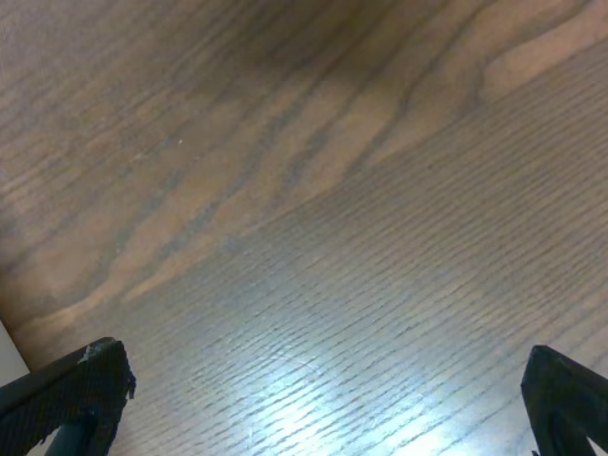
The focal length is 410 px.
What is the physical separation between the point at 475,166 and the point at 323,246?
9.0 cm

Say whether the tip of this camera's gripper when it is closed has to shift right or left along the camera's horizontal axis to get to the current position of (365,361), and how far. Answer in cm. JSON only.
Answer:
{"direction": "right", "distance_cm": 3.0}

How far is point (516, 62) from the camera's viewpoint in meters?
0.202

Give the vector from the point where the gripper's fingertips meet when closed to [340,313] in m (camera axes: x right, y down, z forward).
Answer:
(0.016, 0.012, 0.129)

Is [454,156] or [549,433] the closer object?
[549,433]

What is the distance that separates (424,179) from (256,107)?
0.315 ft

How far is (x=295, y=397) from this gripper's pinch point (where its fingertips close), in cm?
15.0

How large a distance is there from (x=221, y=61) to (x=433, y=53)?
110mm

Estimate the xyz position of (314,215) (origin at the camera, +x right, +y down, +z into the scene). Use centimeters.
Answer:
(0.6, -0.6, 22.0)

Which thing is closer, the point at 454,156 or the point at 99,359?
the point at 99,359

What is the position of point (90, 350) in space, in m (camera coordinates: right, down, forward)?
(-0.045, 0.026, 0.088)

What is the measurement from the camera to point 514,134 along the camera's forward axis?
206 mm

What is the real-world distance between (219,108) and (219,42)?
1.32 inches

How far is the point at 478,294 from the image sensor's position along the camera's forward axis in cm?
21.6

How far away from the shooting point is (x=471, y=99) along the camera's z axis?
206 millimetres

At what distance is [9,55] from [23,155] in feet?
0.175

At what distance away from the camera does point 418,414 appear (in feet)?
0.742

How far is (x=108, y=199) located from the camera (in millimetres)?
229

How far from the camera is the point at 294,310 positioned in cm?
22.6

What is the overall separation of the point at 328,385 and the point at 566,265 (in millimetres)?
143

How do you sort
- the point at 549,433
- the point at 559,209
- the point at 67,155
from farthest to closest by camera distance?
the point at 67,155
the point at 559,209
the point at 549,433

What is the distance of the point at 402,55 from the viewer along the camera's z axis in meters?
0.207

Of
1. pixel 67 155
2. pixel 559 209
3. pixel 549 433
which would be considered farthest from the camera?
pixel 67 155

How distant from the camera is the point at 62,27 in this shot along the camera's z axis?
221mm

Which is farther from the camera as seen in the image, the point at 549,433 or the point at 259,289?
the point at 259,289

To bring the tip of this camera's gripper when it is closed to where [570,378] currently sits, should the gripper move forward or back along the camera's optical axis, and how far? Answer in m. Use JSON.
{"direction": "back", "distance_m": 0.018}

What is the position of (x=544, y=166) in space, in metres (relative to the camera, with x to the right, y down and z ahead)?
(0.124, -0.032, 0.206)
